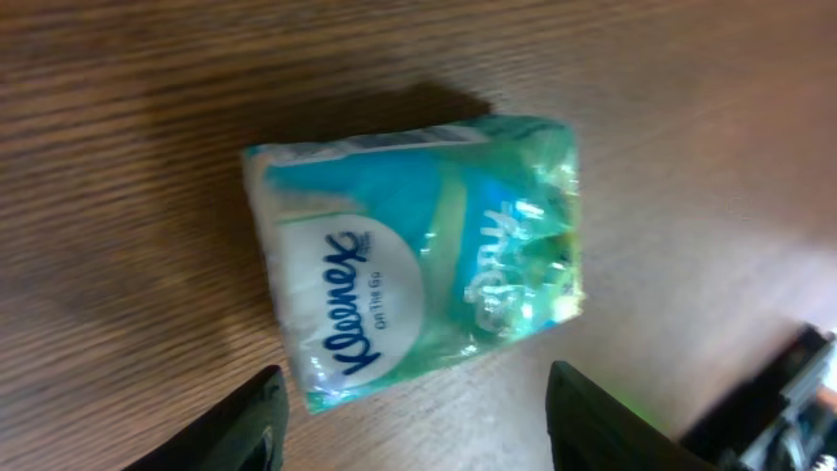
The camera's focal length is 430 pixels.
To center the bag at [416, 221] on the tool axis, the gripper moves 0.0 cm right and 4.0 cm up.
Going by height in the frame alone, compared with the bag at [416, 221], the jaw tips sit lower.
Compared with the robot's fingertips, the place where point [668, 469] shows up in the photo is lower.
